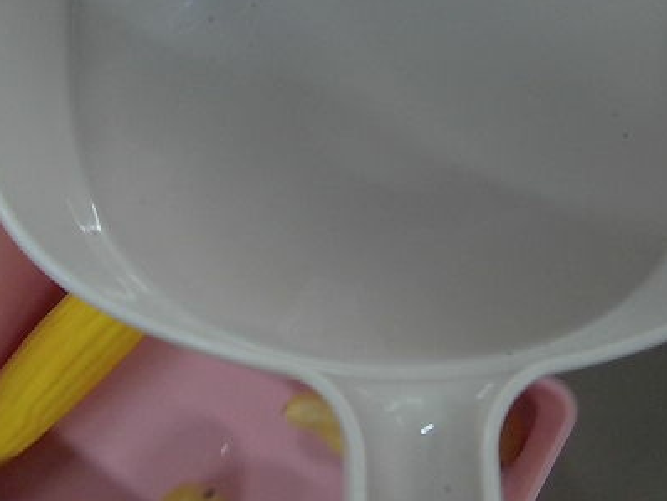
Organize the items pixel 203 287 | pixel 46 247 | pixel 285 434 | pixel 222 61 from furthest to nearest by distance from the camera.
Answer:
pixel 285 434 → pixel 222 61 → pixel 203 287 → pixel 46 247

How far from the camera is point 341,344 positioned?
0.693 ft

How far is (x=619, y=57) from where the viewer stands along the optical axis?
0.24 metres

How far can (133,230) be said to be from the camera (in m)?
0.23

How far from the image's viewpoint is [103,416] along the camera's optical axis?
0.48m

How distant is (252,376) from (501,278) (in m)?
0.28

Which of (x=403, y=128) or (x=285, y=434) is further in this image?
(x=285, y=434)

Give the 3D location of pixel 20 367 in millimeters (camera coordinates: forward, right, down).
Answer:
(467, -184, 69)

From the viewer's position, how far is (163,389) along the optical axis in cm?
47.9

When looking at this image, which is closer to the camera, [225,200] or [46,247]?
[46,247]

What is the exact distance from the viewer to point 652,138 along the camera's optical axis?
23.0 centimetres

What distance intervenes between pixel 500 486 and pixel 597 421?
31.0 cm

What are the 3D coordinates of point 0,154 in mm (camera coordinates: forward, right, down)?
(201, -84, -24)

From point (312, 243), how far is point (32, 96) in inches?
3.50

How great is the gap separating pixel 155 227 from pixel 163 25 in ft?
0.22

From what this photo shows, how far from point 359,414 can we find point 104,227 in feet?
0.35

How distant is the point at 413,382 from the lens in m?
0.16

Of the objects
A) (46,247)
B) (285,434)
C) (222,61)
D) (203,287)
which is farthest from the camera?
(285,434)

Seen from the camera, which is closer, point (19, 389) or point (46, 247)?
point (46, 247)

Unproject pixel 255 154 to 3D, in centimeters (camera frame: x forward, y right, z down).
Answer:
(23.6, -2.3, -2.9)

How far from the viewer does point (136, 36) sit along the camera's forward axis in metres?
0.25

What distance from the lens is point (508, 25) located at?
0.789 feet

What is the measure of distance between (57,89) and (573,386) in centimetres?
32.4
